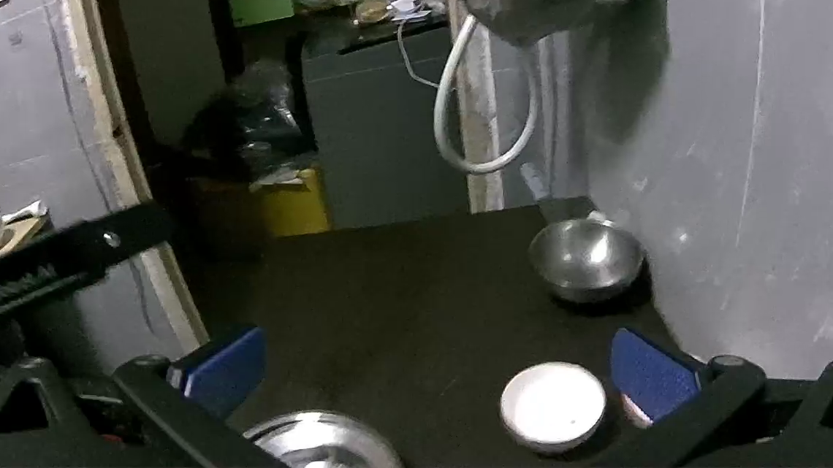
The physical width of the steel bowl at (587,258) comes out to 11.9 cm.
